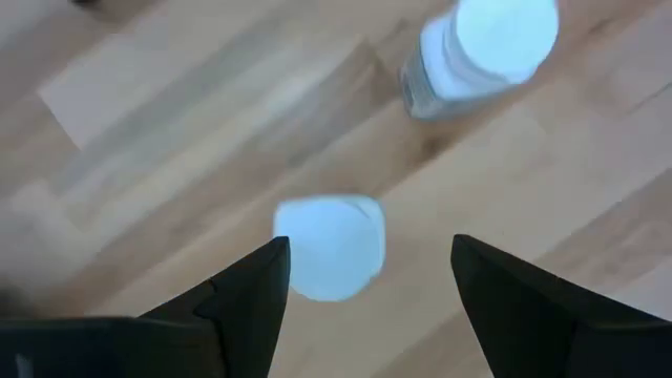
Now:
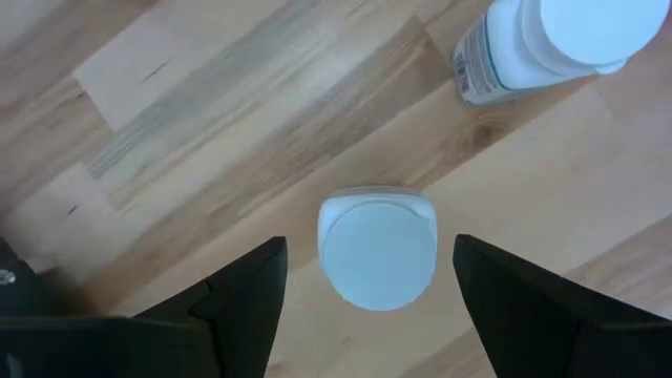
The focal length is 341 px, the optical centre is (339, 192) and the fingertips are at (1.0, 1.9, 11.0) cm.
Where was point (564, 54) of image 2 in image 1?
[479, 65]
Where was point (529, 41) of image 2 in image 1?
[453, 57]
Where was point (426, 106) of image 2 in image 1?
[378, 121]
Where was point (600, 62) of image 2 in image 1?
[508, 72]
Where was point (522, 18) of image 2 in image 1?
[445, 39]
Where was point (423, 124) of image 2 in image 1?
[376, 137]
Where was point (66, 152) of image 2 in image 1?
[28, 169]
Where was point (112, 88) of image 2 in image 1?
[78, 107]
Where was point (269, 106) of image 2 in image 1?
[233, 122]
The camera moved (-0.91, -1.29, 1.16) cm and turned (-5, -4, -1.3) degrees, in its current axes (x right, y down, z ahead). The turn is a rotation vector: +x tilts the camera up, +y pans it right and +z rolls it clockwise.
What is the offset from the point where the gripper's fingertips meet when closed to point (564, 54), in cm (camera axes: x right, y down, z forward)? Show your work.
In image 1: (479, 65)
Lens distortion: small
With the camera's turn undone = (479, 65) rotated by (5, 4, 1.3) degrees = (517, 29)
Disparity in x = 517 - 564 = -47 px
Pixels from centre = 517 - 339 = 178 px
Depth = (focal length × move right - pixels from centre × move ahead) / disparity = (341 × (-0.91) - 178 × 1.16) / (-47) = (-310.31 - 206.48) / (-47) = -516.79 / (-47) = 11.0 cm
Right of the camera = (x - centre x) × depth / focal length = (564 - 339) × 11.0 / 341 = 7.3 cm
Down from the camera = (y - centre y) × depth / focal length = (54 - 192) × 11.0 / 341 = -4.5 cm
Offset = (right, down, depth) - fingertips = (7.3, -4.5, 11.0) - (1.0, 1.9, 11.0) = (6.3, -6.4, 0.0) cm
Is that point where the fingertips would close? no
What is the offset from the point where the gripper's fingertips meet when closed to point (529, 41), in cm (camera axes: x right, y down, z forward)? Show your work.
In image 1: (453, 57)
Lens distortion: small
With the camera's turn undone = (453, 57) rotated by (5, 4, 1.3) degrees = (489, 20)
Disparity in x = 489 - 529 = -40 px
Pixels from centre = 489 - 339 = 150 px
Depth = (focal length × move right - pixels from centre × move ahead) / disparity = (341 × (-0.91) - 150 × 1.16) / (-40) = (-310.31 - 174) / (-40) = -484.31 / (-40) = 12.1 cm
Right of the camera = (x - centre x) × depth / focal length = (529 - 339) × 12.1 / 341 = 6.7 cm
Down from the camera = (y - centre y) × depth / focal length = (41 - 192) × 12.1 / 341 = -5.4 cm
Offset = (right, down, depth) - fingertips = (6.7, -5.4, 12.1) - (1.0, 1.9, 11.0) = (5.7, -7.3, 1.1) cm
Is that point where the fingertips would close? no
